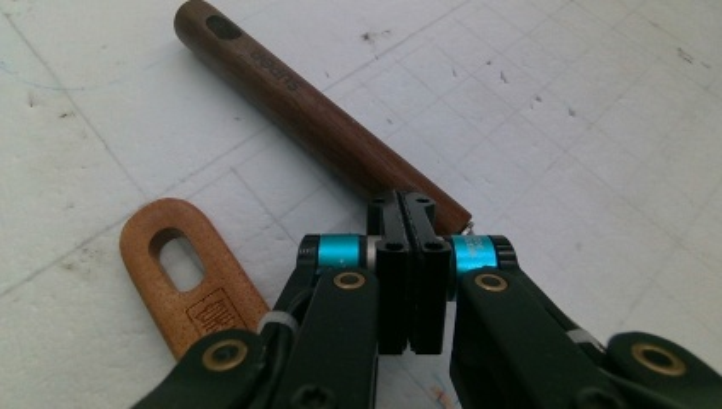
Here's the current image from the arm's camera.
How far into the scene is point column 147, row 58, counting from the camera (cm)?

13.9 centimetres

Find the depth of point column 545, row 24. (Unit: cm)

17.0 centimetres

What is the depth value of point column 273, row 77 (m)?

0.121 metres

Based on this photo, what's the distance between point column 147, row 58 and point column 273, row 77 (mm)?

58 millimetres

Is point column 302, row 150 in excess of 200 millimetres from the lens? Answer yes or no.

No

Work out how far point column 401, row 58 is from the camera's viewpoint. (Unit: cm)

15.1 centimetres

